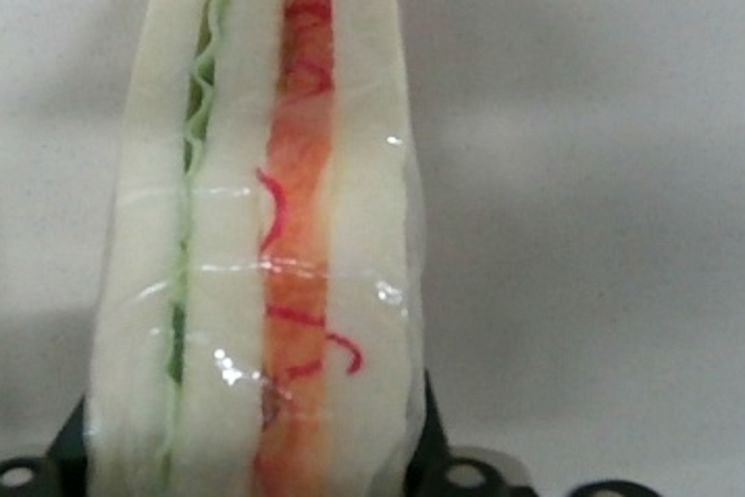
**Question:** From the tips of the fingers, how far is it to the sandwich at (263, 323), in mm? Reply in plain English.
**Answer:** The sandwich at (263, 323) is located 59 mm from the end effector's fingertips.

